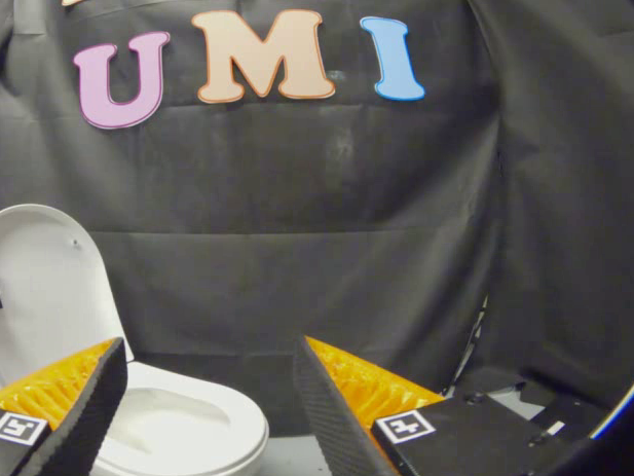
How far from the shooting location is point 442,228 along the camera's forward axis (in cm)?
89.4

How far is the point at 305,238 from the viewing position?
855mm

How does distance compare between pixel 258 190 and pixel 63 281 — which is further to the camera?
pixel 258 190

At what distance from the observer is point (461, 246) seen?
0.892m

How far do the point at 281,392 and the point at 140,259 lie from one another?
0.594 meters

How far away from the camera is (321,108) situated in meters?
0.780

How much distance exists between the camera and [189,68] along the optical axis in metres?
0.704

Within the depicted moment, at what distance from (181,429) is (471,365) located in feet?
2.913

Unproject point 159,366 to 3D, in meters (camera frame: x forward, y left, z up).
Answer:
(0.841, 0.427, -0.445)

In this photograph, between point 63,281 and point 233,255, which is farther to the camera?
point 233,255

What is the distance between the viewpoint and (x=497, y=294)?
0.911 metres

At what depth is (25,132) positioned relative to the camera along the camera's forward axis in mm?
638

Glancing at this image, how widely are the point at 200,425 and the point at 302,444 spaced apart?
0.338 m

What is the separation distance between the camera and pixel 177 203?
2.589 feet

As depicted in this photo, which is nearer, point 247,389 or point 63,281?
point 63,281

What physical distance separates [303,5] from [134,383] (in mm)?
1123

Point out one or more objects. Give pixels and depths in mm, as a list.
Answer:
- small white toilet (180, 438): 488 mm

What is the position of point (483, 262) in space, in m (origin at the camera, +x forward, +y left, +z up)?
(0.910, -0.502, -0.089)
